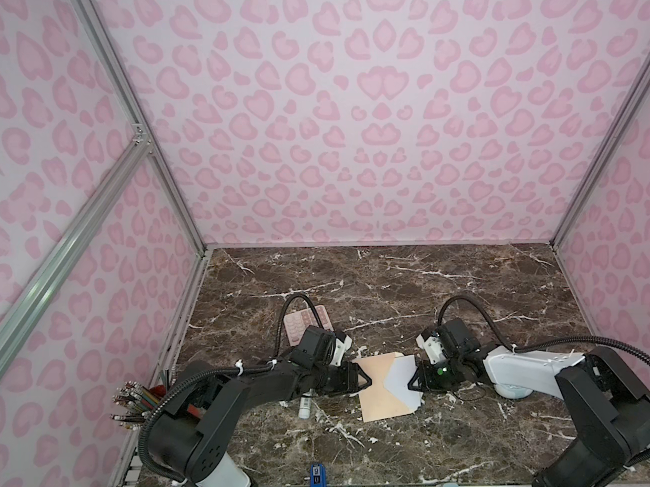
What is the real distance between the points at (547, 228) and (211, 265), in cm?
109.9
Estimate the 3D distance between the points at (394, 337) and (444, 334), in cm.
24.8
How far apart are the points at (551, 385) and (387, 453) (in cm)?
42.2
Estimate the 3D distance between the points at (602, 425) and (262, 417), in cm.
68.9
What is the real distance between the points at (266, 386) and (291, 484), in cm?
32.9
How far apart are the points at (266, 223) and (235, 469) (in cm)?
78.0
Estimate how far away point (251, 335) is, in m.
1.022
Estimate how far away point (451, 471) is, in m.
0.801
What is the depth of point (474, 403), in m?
0.892
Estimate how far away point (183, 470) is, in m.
0.448
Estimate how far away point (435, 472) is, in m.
0.800
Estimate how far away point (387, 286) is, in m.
1.121
